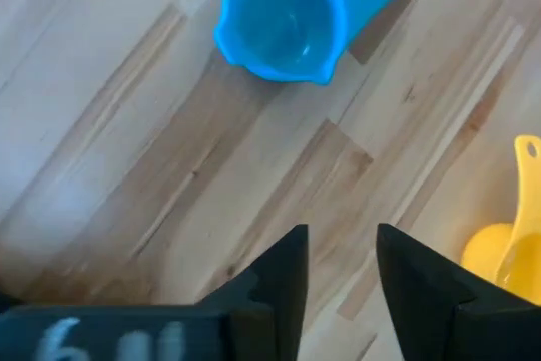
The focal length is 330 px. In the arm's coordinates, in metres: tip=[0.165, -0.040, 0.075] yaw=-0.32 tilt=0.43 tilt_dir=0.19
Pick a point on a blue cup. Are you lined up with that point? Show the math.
Blue cup: pixel (285, 38)
Spot straight below the gripper: (277, 194)
Error right in the picture ~ 0.004 m
Error up in the picture ~ 0.088 m
Picture right, in the arm's axes = (cos(yaw), sin(yaw)) = (cos(-0.32), sin(-0.32)) = (0.949, -0.315)
Picture up, in the arm's axes = (-sin(yaw), cos(yaw)) = (0.315, 0.949)
Move = error right * picture right + error up * picture up = 0.004 * (0.949, -0.315) + 0.088 * (0.315, 0.949) = (0.032, 0.082) m
New position = tip + move = (0.165, -0.040) + (0.032, 0.082) = (0.197, 0.042) m
Distance to move = sqrt(0.032**2 + 0.082**2) = 0.088 m
Lined up (within 0.02 m)? 0.088 >= 0.02, so no
